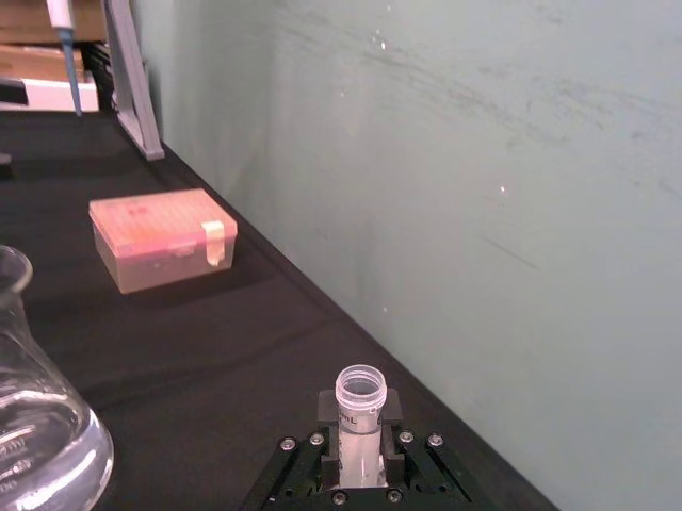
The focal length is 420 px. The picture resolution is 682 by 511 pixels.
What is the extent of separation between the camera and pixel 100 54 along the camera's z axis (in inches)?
56.40

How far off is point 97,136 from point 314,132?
43.9 cm

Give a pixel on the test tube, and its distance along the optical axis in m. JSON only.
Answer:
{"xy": [359, 416], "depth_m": 0.145}

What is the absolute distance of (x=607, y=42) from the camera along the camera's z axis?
50.1 cm

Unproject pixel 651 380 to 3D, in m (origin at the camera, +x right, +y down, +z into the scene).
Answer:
(0.415, 0.165, 0.553)

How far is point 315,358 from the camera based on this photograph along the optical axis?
371mm

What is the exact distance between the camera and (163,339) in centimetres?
35.2

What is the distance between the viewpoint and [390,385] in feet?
1.175

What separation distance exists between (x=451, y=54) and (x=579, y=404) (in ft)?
1.889

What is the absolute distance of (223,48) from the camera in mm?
1119

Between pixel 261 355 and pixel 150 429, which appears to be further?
pixel 261 355

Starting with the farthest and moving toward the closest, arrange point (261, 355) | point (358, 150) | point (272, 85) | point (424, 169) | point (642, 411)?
point (272, 85)
point (358, 150)
point (424, 169)
point (642, 411)
point (261, 355)

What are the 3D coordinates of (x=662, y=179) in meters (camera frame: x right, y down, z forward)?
(0.383, -0.092, 0.493)

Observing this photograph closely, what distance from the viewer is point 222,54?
113.1 centimetres

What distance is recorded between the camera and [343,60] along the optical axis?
0.817m

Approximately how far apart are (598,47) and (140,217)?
1.849 feet

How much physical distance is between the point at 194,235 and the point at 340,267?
60.2 cm

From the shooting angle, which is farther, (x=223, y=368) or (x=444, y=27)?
(x=444, y=27)
